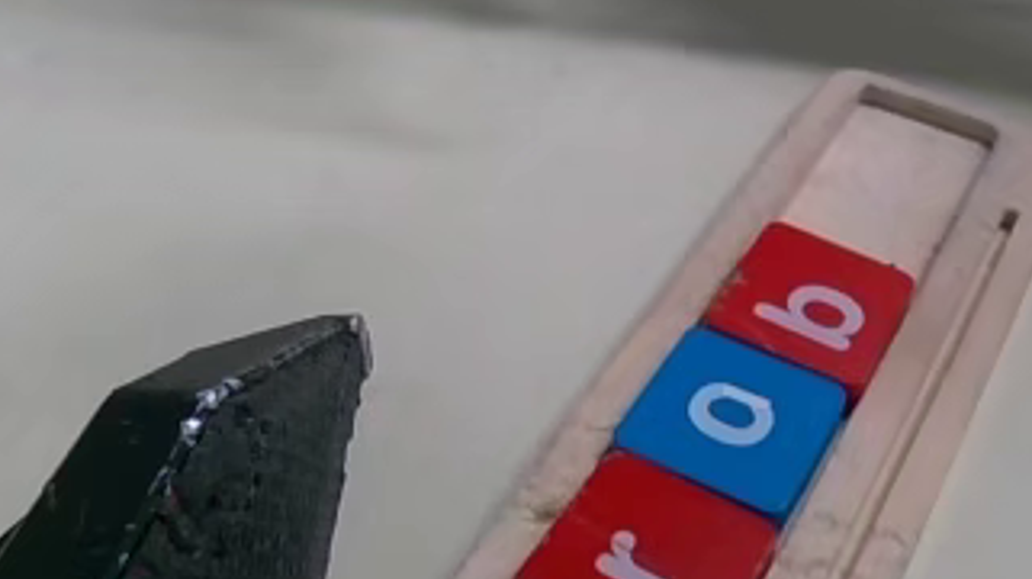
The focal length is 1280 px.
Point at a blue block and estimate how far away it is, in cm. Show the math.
Location: (737, 419)
Edges: (652, 379), (821, 459)
Size in the image = sqrt((821 - 652)^2 + (459 - 379)^2) = 187 px
True size ≈ 3.2 cm
Depth = focal length * true size / size in the image = 1280 * 3.2 / 187 = 21.9 cm
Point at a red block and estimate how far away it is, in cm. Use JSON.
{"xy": [644, 574], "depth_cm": 19.1}
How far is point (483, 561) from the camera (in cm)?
19.8
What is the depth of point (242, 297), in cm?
23.9
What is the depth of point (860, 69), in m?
0.310
